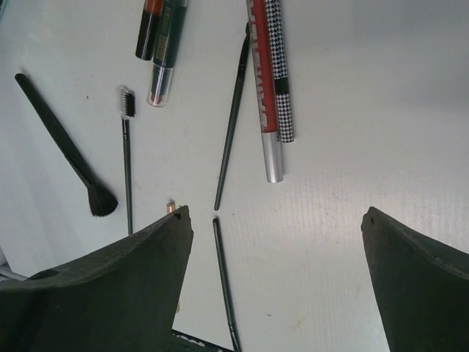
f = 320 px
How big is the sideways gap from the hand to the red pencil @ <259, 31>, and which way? Roughly 12mm left.
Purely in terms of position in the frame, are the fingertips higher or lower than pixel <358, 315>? The fingertips are higher in the frame.
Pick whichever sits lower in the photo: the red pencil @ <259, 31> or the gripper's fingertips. In the photo, the gripper's fingertips appear lower than the red pencil @ <259, 31>.
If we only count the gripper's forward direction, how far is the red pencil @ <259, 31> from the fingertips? I'd say 126mm.
